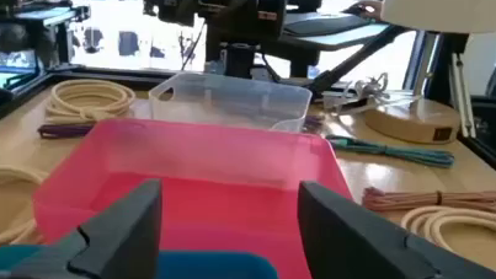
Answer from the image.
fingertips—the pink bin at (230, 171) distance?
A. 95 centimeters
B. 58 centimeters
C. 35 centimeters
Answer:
C
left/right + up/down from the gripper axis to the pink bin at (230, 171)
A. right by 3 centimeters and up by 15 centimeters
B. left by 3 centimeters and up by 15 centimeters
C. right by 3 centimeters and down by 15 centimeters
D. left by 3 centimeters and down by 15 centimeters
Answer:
C
